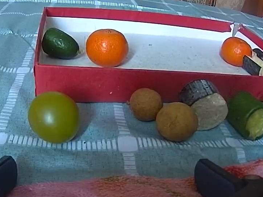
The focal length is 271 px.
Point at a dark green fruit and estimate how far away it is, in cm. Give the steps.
Pixel: (60, 43)
Edge pixels: (53, 58), (67, 34)
Apparent span = √((67 - 53)² + (58 - 34)²) = 28 px
Real span ≈ 3.0 cm
Depth = focal length × real span / apparent span = 271 × 3.0 / 28 = 29.0 cm
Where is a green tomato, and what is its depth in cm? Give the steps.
Pixel: (54, 116)
Edge pixels: (27, 117), (79, 117)
Apparent span = 79 - 27 = 52 px
Real span ≈ 3.4 cm
Depth = focal length × real span / apparent span = 271 × 3.4 / 52 = 17.7 cm
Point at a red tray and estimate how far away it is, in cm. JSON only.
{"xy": [150, 85], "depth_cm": 22.3}
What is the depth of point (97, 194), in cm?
13.0
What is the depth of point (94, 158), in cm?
17.4
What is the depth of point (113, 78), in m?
0.21
